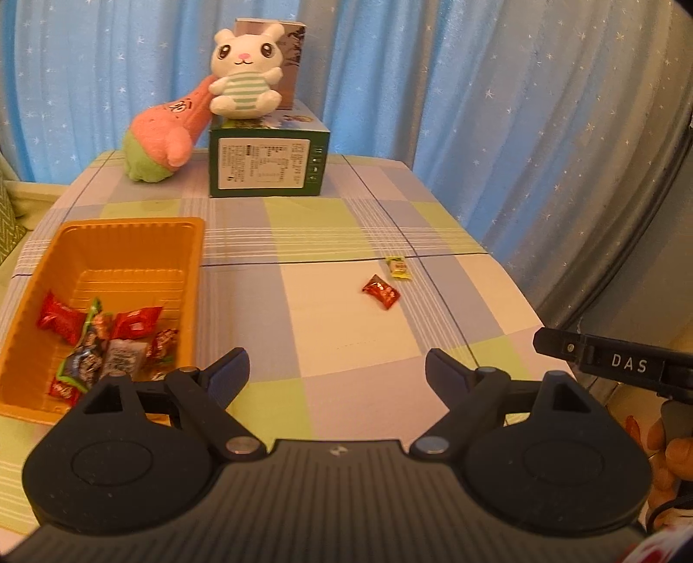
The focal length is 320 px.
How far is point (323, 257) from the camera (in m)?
0.468
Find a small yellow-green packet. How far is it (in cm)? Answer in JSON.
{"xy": [397, 267], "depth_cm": 47.1}
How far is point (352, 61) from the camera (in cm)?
71.8
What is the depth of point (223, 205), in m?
0.516
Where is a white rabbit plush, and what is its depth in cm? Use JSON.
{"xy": [245, 74], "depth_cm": 43.9}
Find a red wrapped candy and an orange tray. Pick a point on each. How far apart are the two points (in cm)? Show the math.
Red wrapped candy: pixel (381, 291), depth ~ 41.9 cm
Orange tray: pixel (130, 243), depth ~ 35.2 cm
Difference in the image plane ~ 32.8 cm
Depth difference = 41.9 - 35.2 = 6.7 cm
Straight-line distance = sqrt(difference in the image plane**2 + depth difference**2) = sqrt(32.8**2 + 6.7**2) = 33.5 cm
